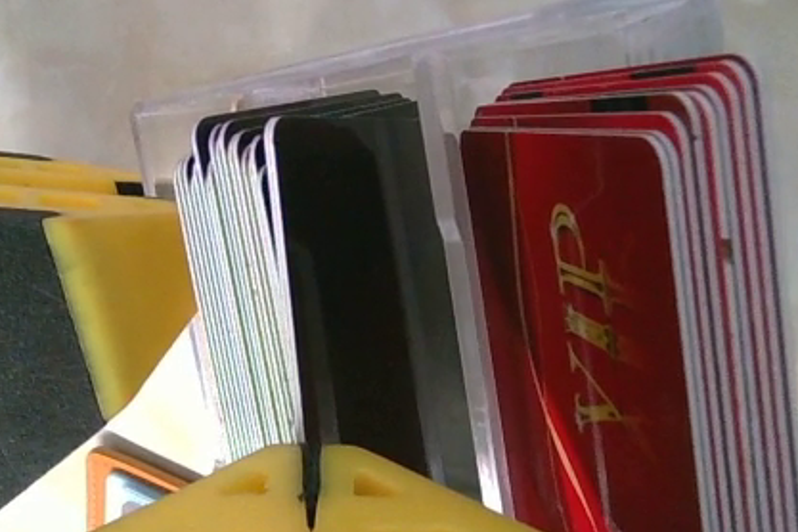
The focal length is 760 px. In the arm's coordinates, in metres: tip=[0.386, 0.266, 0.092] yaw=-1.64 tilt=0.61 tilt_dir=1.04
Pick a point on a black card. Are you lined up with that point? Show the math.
Black card: at (339, 291)
Going straight down, the gripper lands at: (509, 307)
Offset right in the image ≈ -0.004 m
Offset up in the image ≈ 0.022 m
Image right, in the arm's axes = (cos(yaw), sin(yaw)) = (cos(-1.64), sin(-1.64)) = (-0.069, -0.998)
Image up, in the arm's axes = (-sin(yaw), cos(yaw)) = (0.998, -0.069)
Move = offset right * image right + offset up * image up = -0.004 * (-0.069, -0.998) + 0.022 * (0.998, -0.069) = (0.022, 0.002) m
Goal = tip + move = (0.386, 0.266) + (0.022, 0.002) = (0.408, 0.268) m
Distance to move = sqrt(0.022^2 + 0.002^2) = 0.022 m
Lined up (within 0.02 m)? 0.022 >= 0.02, so no
